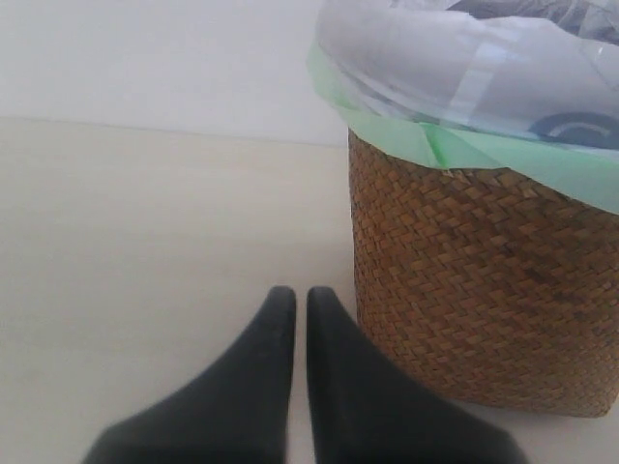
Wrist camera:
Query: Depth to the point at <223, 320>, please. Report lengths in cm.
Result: around 37.5 cm
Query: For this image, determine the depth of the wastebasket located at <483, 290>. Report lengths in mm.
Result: around 249 mm
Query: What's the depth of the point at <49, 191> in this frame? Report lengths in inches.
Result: around 20.4 in
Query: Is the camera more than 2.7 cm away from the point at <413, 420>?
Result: yes
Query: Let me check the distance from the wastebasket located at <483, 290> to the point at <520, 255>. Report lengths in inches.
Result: around 1.2 in
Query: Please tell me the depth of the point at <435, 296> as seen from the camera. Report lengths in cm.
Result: around 26.9 cm
